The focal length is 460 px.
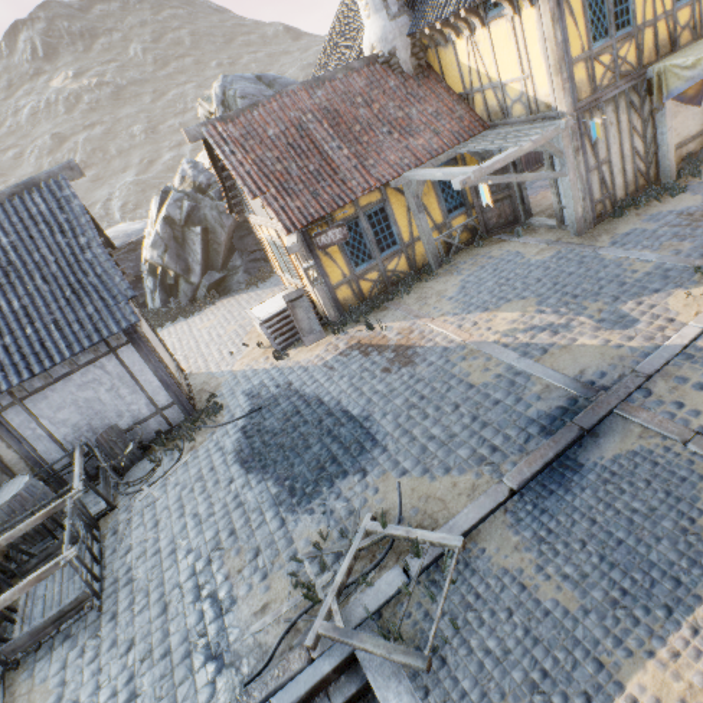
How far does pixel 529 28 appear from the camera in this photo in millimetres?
9722

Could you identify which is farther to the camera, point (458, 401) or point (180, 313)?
point (180, 313)

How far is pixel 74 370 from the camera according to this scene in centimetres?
1015

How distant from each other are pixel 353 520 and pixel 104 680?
3835 millimetres

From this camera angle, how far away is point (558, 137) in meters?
10.3

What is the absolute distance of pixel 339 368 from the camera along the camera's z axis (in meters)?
10.9

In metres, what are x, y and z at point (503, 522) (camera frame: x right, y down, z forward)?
(1.99, 2.21, 6.02)

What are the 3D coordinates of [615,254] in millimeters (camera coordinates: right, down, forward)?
(6050, -2232, 10082)

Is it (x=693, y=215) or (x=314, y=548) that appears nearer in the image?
(x=314, y=548)

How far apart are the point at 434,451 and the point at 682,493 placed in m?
3.35

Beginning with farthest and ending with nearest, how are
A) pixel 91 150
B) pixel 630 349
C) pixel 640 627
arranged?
pixel 91 150 > pixel 630 349 > pixel 640 627

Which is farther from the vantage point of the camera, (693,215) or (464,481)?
(693,215)

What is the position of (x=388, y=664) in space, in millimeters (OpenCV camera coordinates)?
(421, 3417, 5220)

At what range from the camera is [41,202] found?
10.0 metres

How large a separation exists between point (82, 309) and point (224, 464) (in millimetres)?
4170

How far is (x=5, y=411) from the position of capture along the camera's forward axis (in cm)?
990

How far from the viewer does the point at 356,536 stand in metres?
6.53

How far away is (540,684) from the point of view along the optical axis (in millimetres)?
4502

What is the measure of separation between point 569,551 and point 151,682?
550 cm

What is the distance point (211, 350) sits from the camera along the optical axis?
14.9 metres

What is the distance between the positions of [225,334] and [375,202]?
6.85 meters

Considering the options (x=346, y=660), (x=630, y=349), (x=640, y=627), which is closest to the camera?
(x=640, y=627)

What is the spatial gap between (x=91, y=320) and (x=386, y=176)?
7.55 meters
